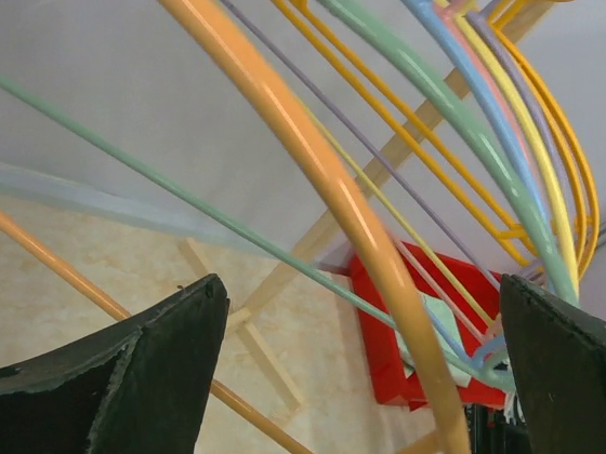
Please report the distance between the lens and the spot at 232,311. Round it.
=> 65 cm
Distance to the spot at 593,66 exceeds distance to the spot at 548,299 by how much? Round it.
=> 47 cm
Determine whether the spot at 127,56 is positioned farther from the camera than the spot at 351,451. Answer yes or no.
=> No
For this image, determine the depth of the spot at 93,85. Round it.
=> 55 cm
